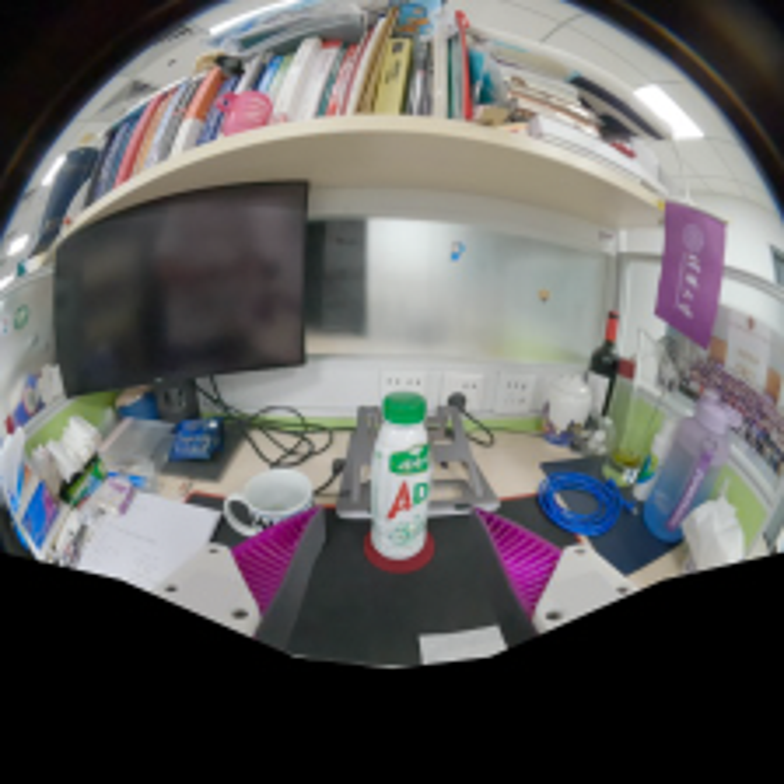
If a person looks straight into the lens, is the bottle @ 400,453 on their left side relative to the mug @ 274,495?
Yes.
A person stands across from the camera looking straight at it. To that person, is the bottle @ 400,453 on the left or right side of the mug @ 274,495?
Left.
